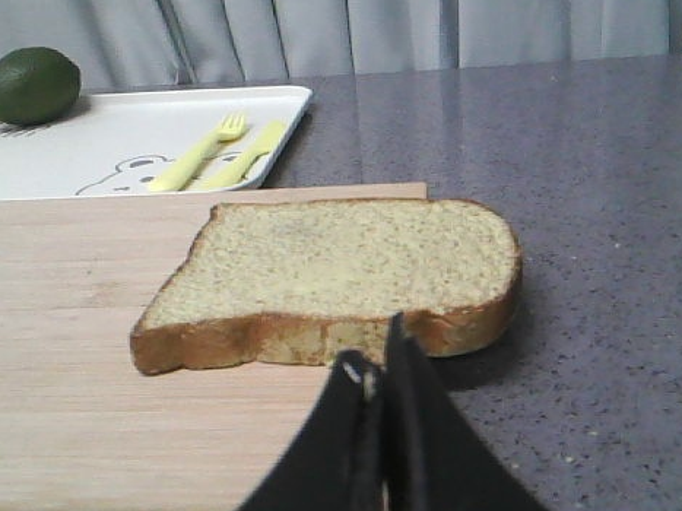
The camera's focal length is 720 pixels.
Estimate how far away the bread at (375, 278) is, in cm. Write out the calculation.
True span ≈ 13.9 cm
Edge pixels: (161, 290), (520, 271)
Span in the image = √((520 - 161)² + (290 - 271)²) = 360 px
Depth = focal length · true span / span in the image = 720 · 13.9 / 360 = 27.8 cm
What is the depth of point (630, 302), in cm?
31.0
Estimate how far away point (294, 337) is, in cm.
25.4
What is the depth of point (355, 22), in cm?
74.7
